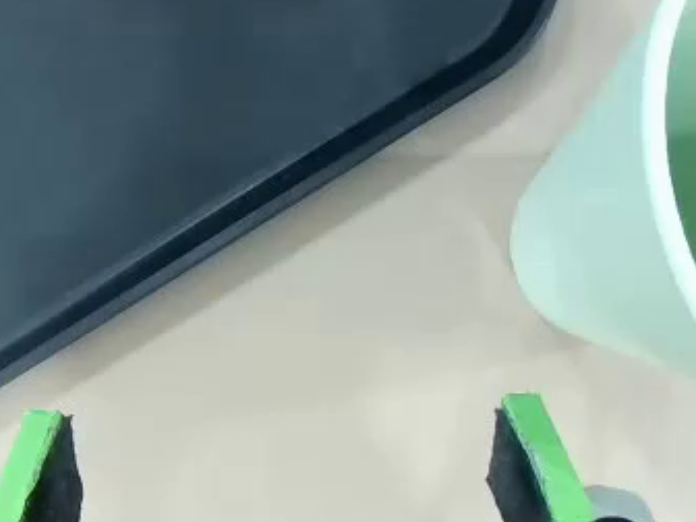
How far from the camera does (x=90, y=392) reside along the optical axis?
0.827 ft

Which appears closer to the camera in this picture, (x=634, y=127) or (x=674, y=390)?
(x=634, y=127)

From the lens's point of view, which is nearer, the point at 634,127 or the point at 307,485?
the point at 634,127

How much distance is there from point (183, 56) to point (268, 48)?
31 mm

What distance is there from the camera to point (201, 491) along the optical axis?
0.250 meters

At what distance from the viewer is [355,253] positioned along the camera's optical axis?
0.832 ft

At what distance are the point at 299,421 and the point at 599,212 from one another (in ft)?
0.502

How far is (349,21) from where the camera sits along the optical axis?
254 mm

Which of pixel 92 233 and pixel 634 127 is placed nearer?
pixel 634 127

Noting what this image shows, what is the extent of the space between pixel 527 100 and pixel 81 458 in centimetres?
20.3

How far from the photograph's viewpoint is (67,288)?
250 mm

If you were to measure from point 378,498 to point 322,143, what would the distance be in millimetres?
123

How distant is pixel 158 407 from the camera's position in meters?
0.252

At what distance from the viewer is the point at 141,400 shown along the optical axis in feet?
0.826

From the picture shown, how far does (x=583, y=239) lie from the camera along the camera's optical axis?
5.57 inches

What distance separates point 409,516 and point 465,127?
13.6 cm

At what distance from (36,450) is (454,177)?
0.576ft

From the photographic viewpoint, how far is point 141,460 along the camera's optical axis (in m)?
0.251

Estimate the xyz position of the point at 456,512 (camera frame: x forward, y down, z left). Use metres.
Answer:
(0.248, 0.087, -0.038)

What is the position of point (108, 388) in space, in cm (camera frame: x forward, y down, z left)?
(25.2, 4.6, 8.3)

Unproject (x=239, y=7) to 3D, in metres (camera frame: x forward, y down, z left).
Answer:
(0.255, -0.091, 0.038)
